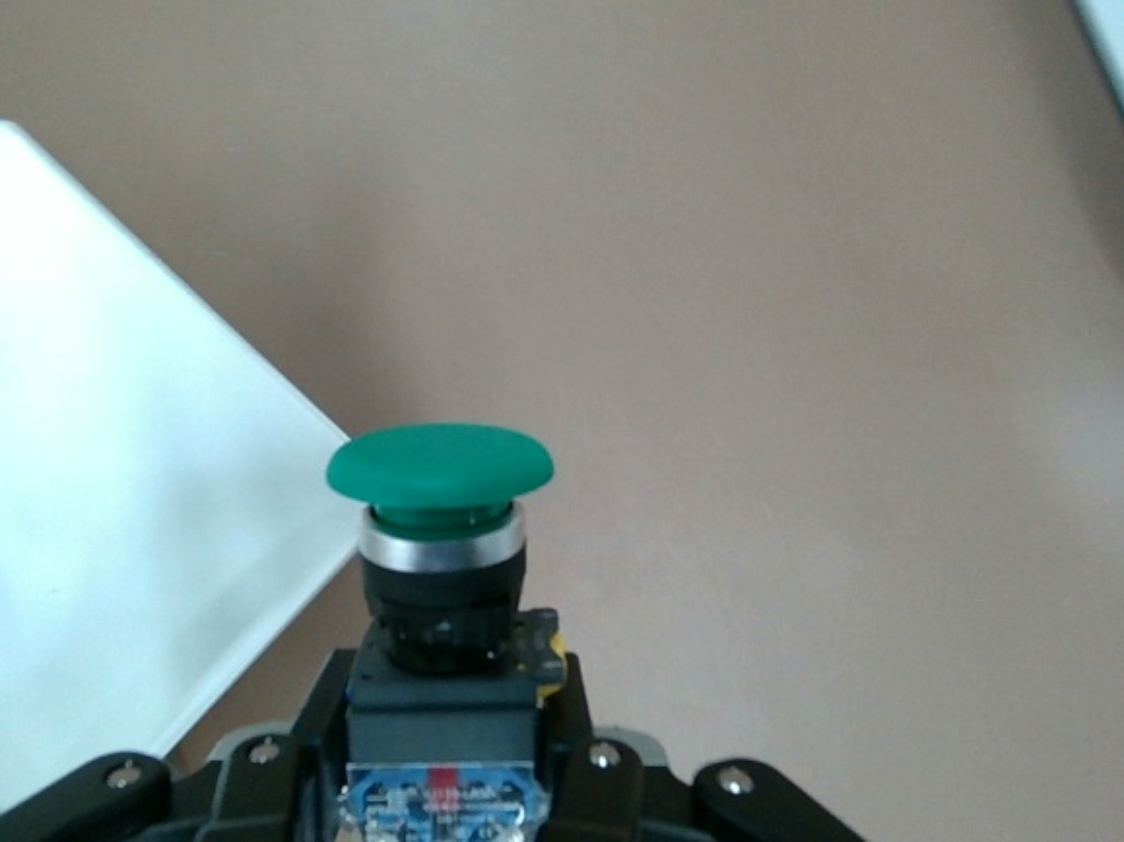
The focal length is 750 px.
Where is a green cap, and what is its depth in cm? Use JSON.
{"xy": [435, 480], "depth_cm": 12.8}
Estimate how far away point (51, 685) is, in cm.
31.6
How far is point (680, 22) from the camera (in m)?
0.442
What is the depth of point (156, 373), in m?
0.336
